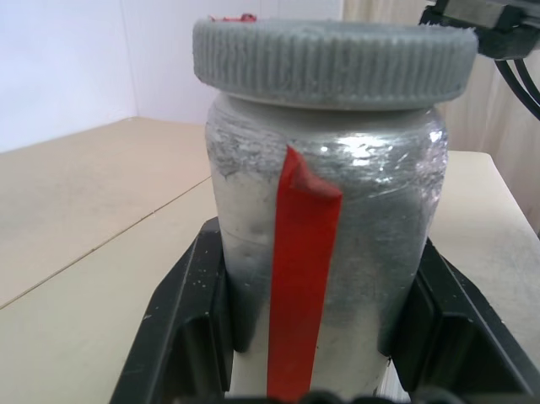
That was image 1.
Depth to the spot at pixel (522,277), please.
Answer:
0.278 m
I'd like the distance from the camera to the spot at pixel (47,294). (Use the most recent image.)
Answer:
0.253 m
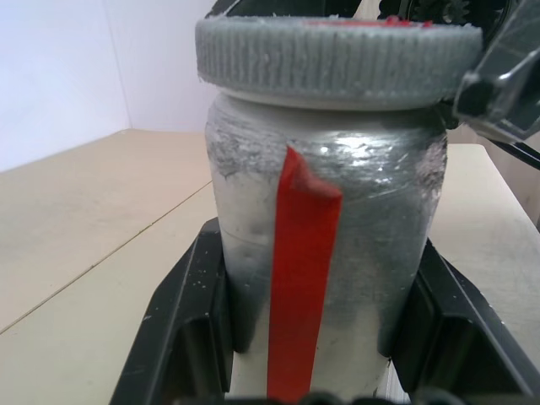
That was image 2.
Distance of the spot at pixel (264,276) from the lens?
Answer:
0.060 m
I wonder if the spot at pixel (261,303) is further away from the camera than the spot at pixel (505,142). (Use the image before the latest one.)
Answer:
No
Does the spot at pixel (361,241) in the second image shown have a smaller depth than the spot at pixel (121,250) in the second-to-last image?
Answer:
Yes
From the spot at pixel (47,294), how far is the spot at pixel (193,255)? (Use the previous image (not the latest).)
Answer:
0.250 m
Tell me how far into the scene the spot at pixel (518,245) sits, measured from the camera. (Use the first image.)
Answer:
0.324 m
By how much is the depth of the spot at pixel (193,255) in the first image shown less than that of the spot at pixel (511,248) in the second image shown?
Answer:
0.235 m
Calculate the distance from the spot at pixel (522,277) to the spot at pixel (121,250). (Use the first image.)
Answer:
0.353 m
